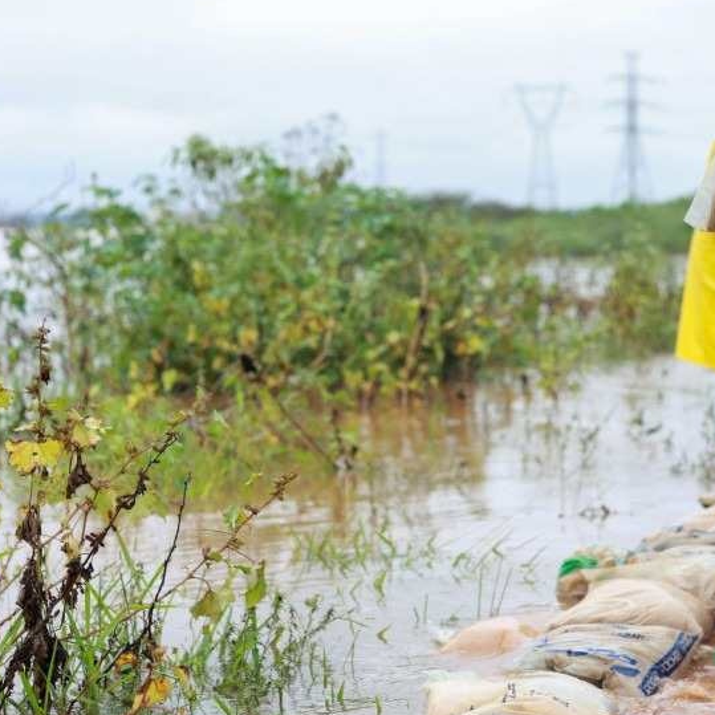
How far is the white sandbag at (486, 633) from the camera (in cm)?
412.9
